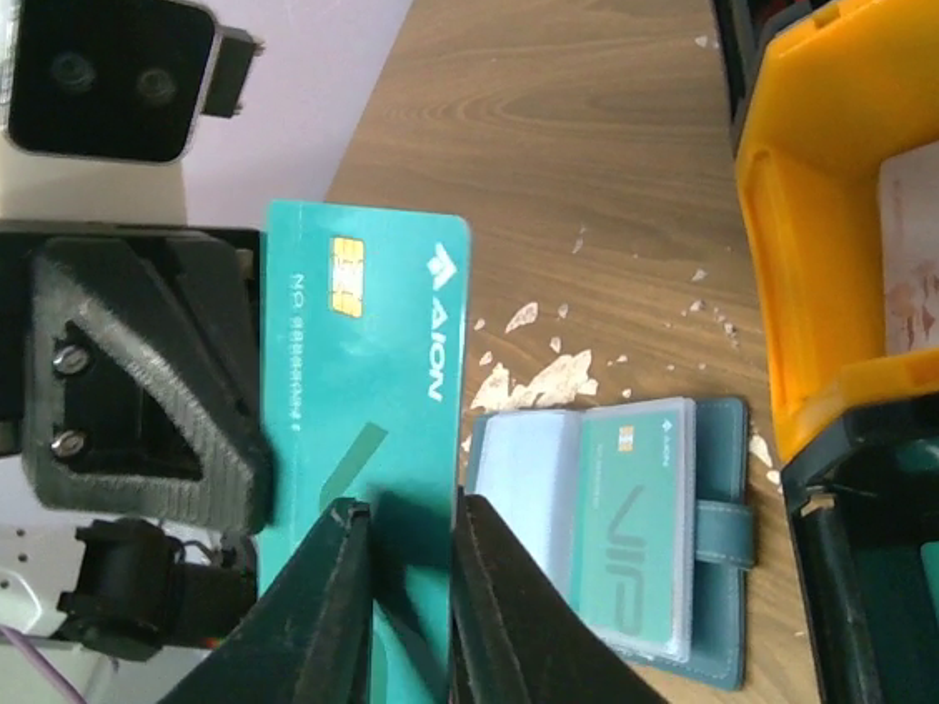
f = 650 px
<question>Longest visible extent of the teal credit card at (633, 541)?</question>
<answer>Somewhere around 9.4 cm.</answer>
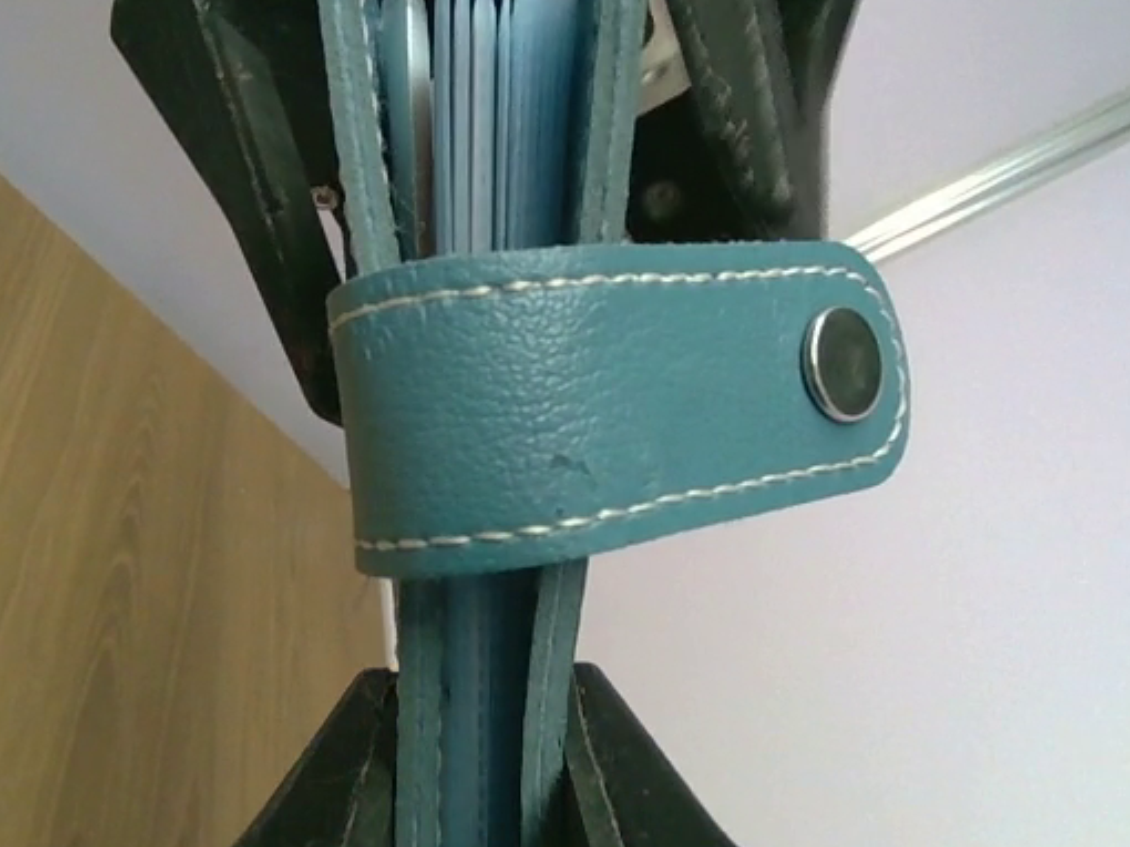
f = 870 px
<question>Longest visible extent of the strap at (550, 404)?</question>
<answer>Somewhere around 4.7 cm.</answer>
